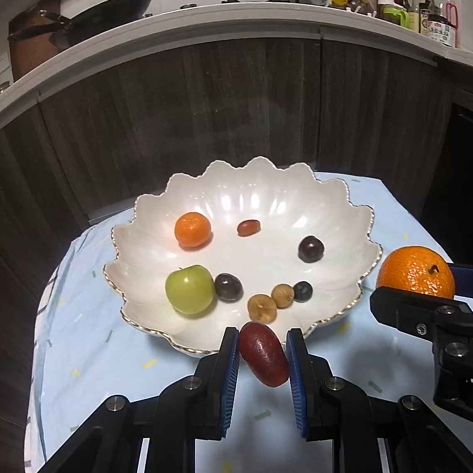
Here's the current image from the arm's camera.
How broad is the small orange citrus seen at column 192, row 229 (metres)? roughly 0.046 metres
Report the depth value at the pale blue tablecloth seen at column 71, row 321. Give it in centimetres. roughly 24.5 centimetres
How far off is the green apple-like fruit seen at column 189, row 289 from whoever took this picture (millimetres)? roughly 223 millimetres
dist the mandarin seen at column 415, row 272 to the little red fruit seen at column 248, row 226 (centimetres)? roughly 23.5 centimetres
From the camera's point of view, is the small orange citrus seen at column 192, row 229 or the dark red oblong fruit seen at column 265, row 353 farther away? the small orange citrus
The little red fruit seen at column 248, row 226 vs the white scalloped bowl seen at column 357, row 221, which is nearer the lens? the white scalloped bowl
